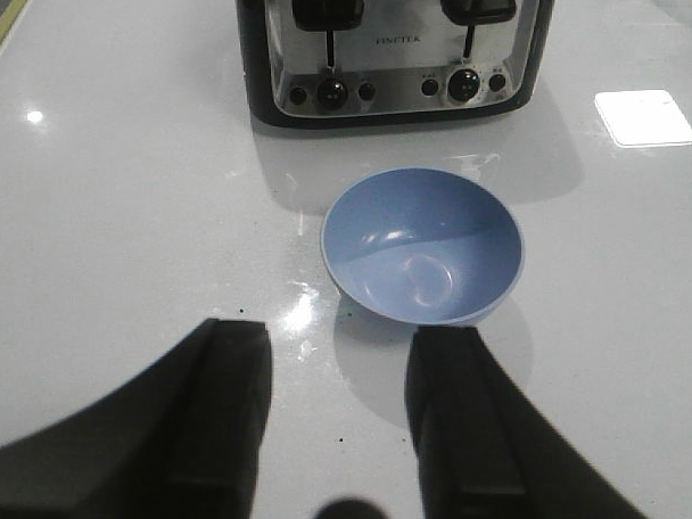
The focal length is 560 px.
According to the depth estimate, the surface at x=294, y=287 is 41.7 cm from the camera.
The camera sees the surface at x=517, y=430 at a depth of 8.5 cm.
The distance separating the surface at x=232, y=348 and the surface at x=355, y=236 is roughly 31.3 cm.
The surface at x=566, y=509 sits 7.0 cm from the camera.
